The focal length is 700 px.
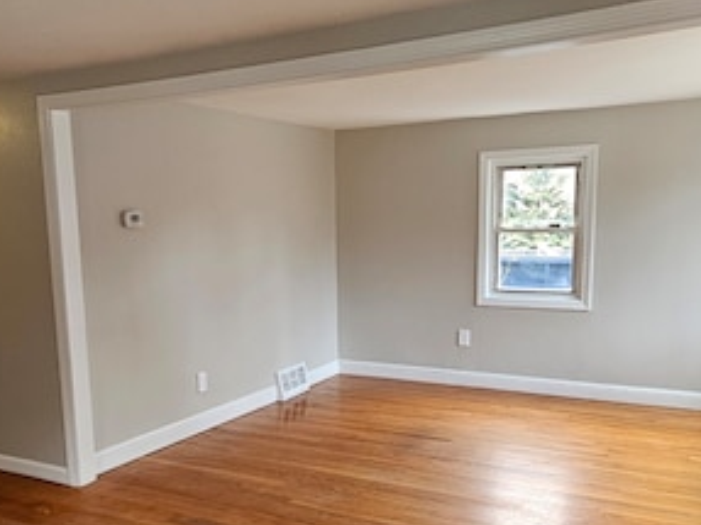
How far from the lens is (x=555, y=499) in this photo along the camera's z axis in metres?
3.49

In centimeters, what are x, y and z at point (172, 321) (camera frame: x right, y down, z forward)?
(-116, 39, 448)

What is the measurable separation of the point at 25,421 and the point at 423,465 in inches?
91.0

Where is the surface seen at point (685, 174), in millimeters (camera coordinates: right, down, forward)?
(2301, -585, 5076)

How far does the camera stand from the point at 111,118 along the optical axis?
4.02 meters

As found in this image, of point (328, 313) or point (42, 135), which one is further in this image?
point (328, 313)

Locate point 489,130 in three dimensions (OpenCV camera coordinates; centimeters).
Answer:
(108, -102, 574)

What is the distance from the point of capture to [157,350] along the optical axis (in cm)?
436

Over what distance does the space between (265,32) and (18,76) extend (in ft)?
5.08

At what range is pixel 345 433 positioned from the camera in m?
4.64

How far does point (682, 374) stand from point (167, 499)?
12.3 ft

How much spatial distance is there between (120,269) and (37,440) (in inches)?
42.9

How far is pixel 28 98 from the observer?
366 centimetres

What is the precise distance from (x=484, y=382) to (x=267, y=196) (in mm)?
2356

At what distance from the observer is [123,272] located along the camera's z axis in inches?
162

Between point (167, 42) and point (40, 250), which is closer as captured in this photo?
point (167, 42)

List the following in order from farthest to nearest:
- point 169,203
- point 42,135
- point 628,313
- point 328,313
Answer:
point 328,313 → point 628,313 → point 169,203 → point 42,135

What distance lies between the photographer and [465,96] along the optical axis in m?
4.65

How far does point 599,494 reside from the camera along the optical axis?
11.6 ft

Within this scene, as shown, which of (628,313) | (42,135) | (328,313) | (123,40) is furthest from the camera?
(328,313)

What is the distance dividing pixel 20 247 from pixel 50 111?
760mm

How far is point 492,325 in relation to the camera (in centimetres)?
583

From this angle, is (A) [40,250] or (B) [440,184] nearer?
(A) [40,250]
